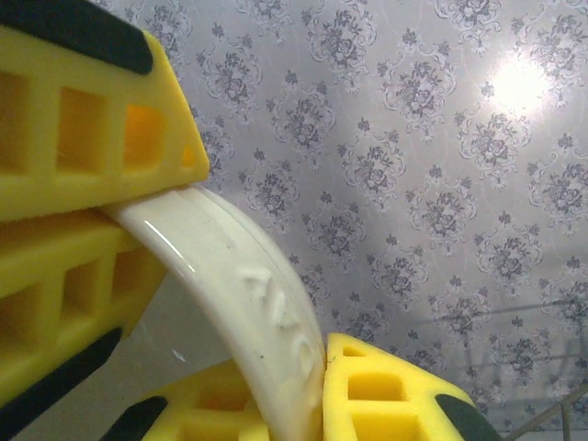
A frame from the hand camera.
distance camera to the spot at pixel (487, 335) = 41.6 centimetres
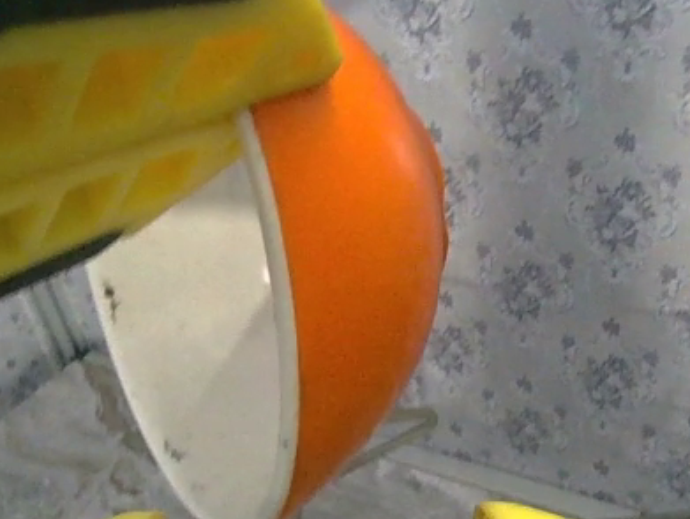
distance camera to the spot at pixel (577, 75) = 39.1 centimetres
